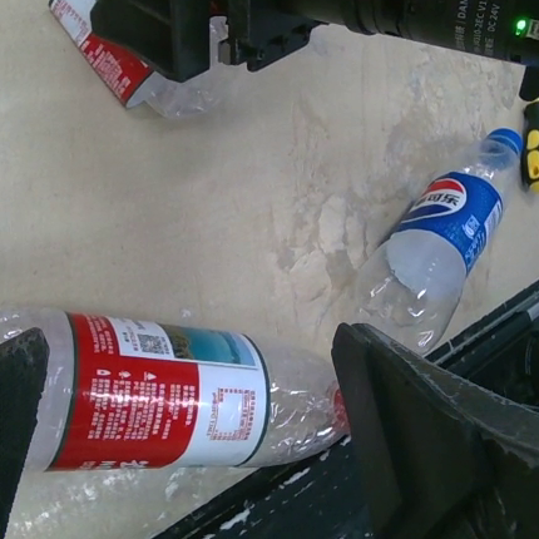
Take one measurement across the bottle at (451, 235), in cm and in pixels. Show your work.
Physical size: about 5.4 cm
Opposite edges: (406, 212), (481, 250)
Size in the image = sqrt((481 - 406)^2 + (250 - 212)^2) = 84 px
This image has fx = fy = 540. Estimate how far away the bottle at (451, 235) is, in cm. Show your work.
Depth = focal length * physical size / size in the image = 540 * 5.4 / 84 = 34.7 cm
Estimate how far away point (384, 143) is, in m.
0.42
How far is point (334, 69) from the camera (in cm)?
40.2
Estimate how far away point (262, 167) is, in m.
0.34
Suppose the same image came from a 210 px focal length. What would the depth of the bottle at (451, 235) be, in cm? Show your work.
Depth = focal length * physical size / size in the image = 210 * 5.4 / 84 = 13.5 cm
